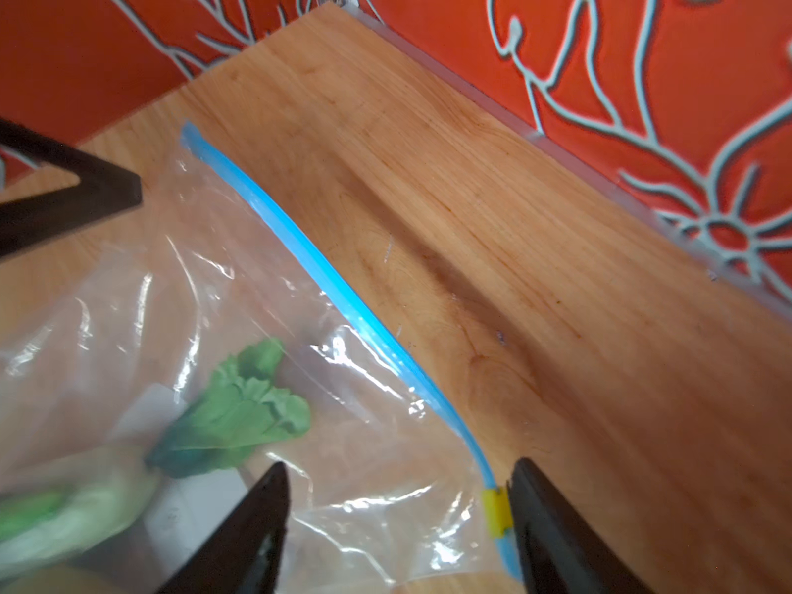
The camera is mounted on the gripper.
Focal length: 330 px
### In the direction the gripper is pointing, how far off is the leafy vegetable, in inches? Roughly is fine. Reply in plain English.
Looking down the gripper's axis, the fingertips are behind the leafy vegetable by 3 inches.

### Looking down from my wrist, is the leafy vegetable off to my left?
yes

